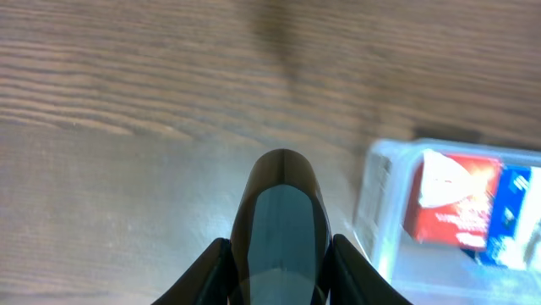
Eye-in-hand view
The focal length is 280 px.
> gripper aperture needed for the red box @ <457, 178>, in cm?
About 7 centimetres
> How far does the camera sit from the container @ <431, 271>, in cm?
About 30 centimetres
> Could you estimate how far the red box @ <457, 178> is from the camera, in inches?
About 10 inches
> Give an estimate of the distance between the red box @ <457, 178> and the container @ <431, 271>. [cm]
About 13 centimetres
